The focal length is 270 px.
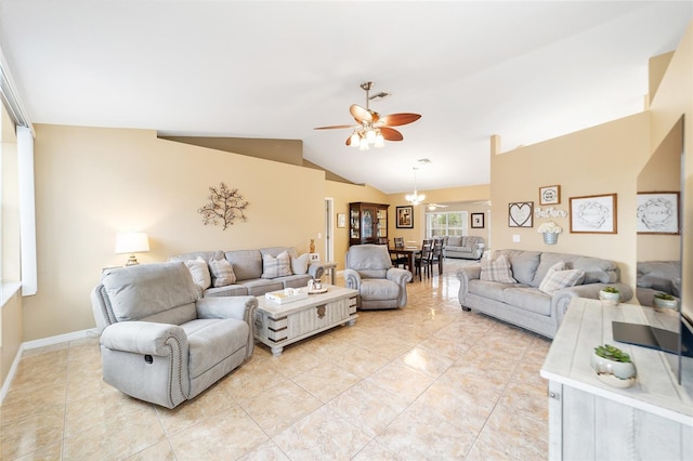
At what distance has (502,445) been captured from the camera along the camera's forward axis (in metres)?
1.62

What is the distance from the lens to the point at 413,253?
251 inches

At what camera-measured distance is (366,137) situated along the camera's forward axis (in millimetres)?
2863

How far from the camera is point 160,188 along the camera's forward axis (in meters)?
3.85

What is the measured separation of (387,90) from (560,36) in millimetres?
1713

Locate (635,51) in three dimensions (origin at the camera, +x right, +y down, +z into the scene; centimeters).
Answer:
(289, -179, 274)

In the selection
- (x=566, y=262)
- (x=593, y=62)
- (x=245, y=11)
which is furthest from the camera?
(x=566, y=262)

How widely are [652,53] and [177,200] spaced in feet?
19.3

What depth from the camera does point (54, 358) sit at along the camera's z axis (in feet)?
9.00

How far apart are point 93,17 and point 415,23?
7.39 ft

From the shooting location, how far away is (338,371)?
2.44 m

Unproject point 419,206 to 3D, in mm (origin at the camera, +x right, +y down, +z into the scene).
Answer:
(2289, -763, 8586)

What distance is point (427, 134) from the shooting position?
5.14 metres

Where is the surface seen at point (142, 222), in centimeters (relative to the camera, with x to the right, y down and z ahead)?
(-275, -11, 370)

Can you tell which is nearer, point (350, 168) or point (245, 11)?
point (245, 11)

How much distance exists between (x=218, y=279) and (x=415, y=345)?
109 inches

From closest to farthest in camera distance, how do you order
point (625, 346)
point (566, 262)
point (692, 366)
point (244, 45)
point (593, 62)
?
point (692, 366), point (625, 346), point (244, 45), point (593, 62), point (566, 262)

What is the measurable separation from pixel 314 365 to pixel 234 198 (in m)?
3.19

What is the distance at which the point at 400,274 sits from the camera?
421cm

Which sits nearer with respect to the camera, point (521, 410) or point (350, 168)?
point (521, 410)

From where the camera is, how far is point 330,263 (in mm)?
5180

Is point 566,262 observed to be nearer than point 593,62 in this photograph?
No

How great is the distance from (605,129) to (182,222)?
5.79m
